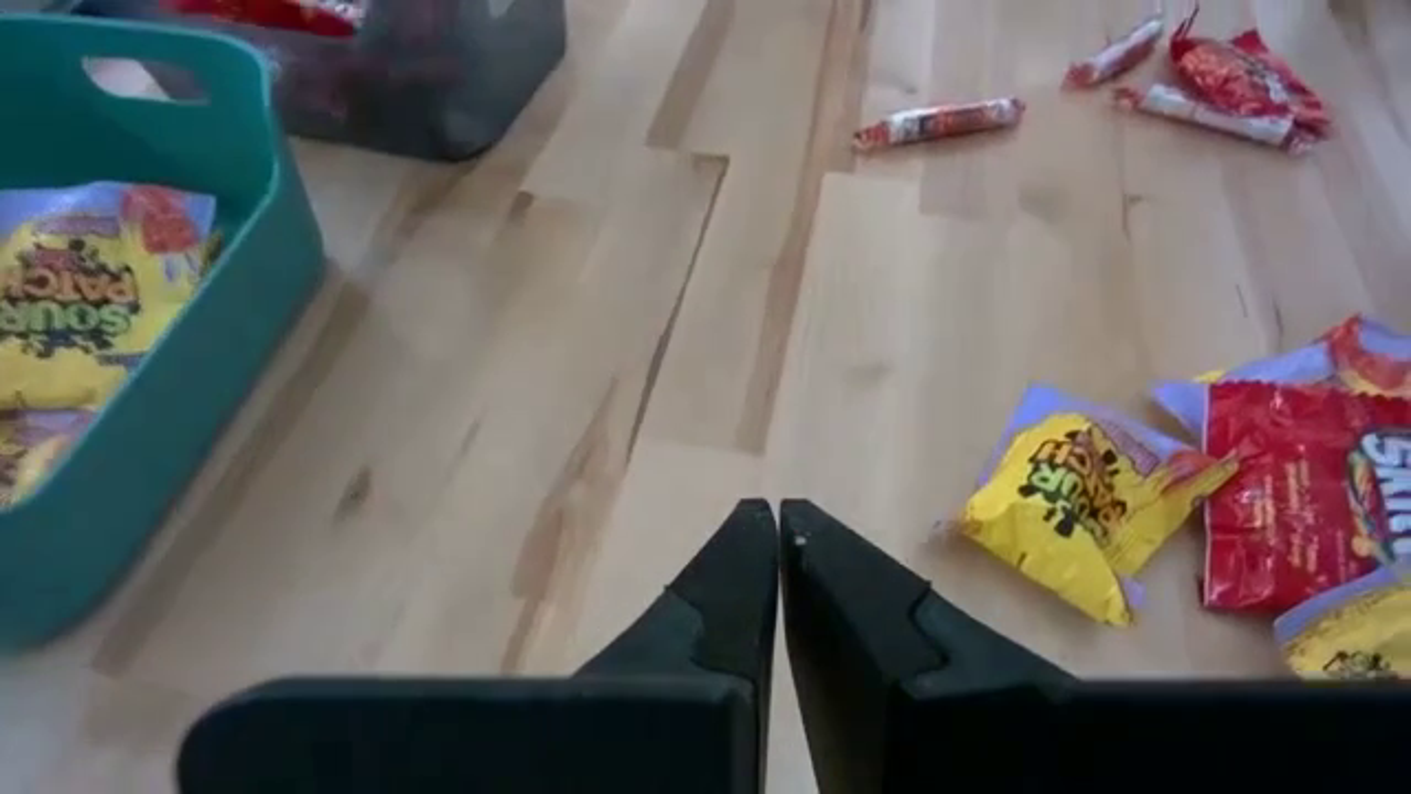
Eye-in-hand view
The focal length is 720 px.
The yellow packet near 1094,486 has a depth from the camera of 21.0 centimetres.
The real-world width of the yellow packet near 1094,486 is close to 5.4 centimetres.
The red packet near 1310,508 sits 20.3 centimetres from the camera.
